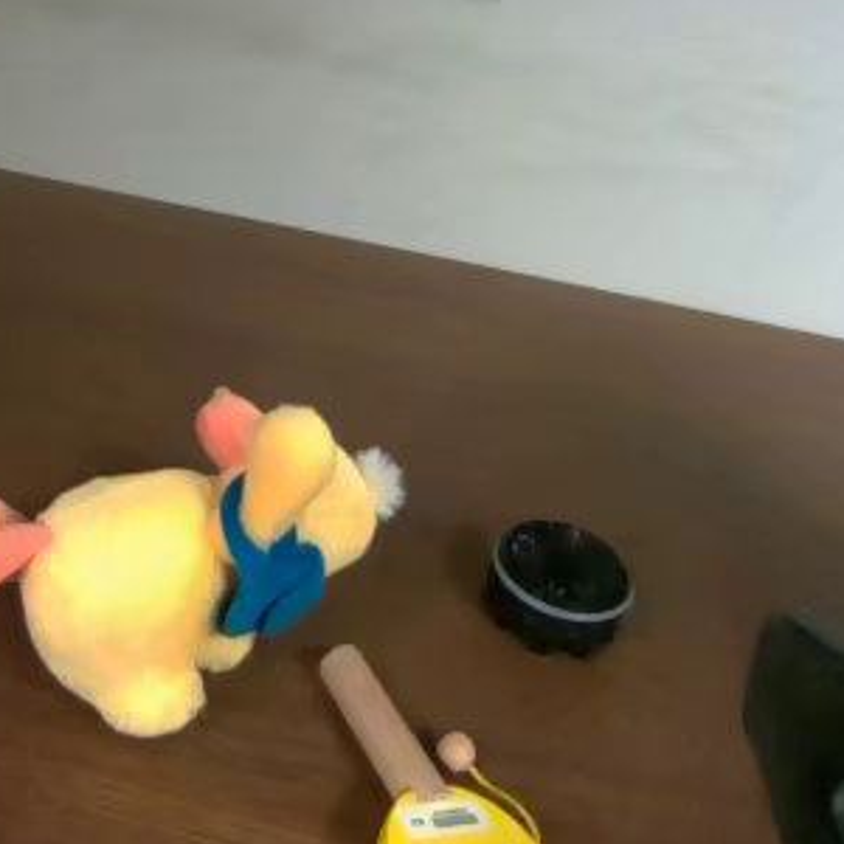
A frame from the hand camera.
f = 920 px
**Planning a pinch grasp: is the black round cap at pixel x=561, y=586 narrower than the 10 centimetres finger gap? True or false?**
true

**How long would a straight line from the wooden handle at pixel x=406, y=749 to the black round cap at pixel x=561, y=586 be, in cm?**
roughly 10.0 centimetres

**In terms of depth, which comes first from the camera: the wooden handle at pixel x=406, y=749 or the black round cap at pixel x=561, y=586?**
the wooden handle

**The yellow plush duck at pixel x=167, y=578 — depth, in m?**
roughly 0.264 metres

